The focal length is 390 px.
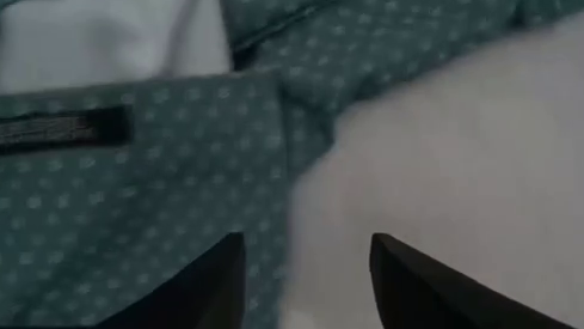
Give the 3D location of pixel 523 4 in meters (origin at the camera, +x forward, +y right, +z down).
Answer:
(0.151, 0.086, -0.059)

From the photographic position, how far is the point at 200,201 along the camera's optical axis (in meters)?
0.152

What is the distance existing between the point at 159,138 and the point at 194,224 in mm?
36

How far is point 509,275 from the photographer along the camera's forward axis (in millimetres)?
142

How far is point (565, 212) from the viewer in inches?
5.65

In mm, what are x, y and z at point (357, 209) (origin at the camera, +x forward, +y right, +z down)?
(146, 24, 17)

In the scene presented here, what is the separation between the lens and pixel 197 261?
0.084m

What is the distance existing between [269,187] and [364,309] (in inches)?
2.27

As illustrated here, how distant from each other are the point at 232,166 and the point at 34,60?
0.297 ft

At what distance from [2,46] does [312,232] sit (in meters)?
0.144

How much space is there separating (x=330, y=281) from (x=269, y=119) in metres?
0.065

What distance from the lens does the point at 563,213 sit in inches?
5.65

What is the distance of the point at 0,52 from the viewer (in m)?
0.149

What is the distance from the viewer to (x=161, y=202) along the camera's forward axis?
0.153 m

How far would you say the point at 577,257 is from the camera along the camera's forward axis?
14.2cm

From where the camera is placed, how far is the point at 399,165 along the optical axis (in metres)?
0.147

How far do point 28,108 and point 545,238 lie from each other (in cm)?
20.2

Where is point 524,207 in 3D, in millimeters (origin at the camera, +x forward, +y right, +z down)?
(144, 84, 16)
